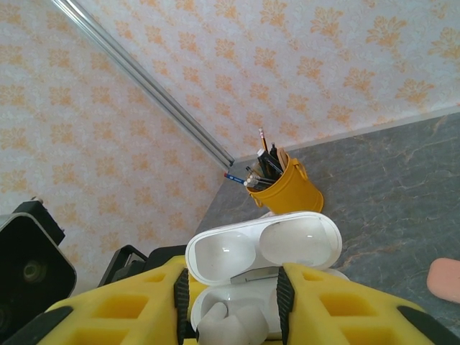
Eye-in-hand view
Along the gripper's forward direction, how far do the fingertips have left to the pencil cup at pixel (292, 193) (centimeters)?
34.1 cm
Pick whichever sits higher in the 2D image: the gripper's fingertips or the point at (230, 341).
the gripper's fingertips
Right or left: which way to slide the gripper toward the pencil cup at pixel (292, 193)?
right
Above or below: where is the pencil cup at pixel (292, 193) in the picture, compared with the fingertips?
above
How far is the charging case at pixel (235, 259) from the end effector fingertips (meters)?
0.015 m
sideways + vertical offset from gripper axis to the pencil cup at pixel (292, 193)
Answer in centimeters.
10.1 cm right, 17.1 cm down
